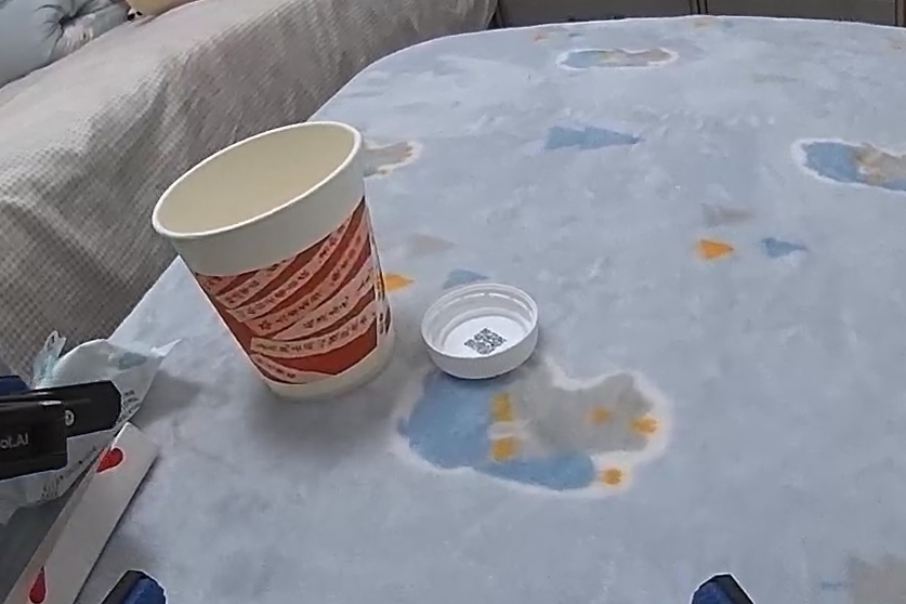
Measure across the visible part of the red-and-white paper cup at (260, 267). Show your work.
Actual size ≈ 5.7 cm
Opposite edges: (196, 278), (375, 249)
Apparent size = sqrt((375 - 196)^2 + (278 - 249)^2) = 181 px
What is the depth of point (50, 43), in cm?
118.6
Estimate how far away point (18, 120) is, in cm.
58.1
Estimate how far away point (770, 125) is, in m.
0.310
